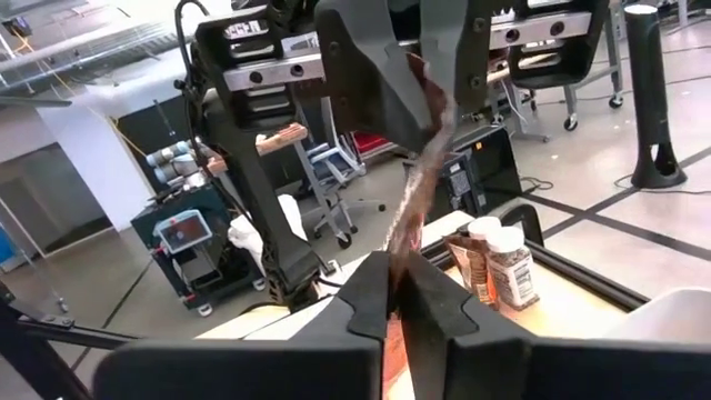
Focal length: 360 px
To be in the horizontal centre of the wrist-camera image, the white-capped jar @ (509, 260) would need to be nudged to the left.
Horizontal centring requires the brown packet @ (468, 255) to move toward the left.
